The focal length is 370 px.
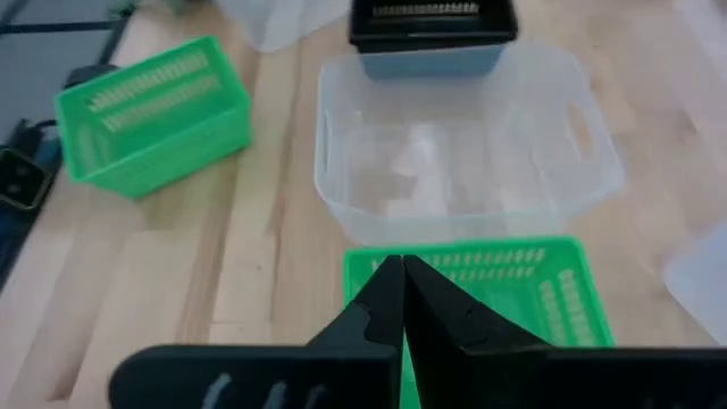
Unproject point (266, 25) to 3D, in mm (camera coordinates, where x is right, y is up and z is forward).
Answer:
(-118, 219, 439)

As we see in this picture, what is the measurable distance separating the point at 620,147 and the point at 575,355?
36.1cm

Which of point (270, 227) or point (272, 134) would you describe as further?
point (272, 134)

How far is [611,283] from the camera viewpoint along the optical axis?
0.27 m

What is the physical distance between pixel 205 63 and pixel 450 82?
9.44 inches

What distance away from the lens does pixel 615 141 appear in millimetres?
326

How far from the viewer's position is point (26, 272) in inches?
12.06

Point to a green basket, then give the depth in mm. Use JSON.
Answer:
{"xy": [489, 289], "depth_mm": 261}

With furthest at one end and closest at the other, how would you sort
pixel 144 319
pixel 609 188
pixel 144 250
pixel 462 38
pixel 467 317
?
pixel 462 38 → pixel 144 250 → pixel 144 319 → pixel 609 188 → pixel 467 317

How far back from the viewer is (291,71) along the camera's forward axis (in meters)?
0.40

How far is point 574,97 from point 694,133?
14.7 cm

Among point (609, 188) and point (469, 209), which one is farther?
point (469, 209)

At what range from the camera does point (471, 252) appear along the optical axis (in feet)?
0.75

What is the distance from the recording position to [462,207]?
305 millimetres

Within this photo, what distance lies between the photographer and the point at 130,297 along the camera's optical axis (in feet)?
0.95

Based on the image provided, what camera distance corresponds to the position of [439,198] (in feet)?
1.02

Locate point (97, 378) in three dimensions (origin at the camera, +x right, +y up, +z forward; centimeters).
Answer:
(-19.2, -12.3, 26.1)

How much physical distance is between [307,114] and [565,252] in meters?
0.26
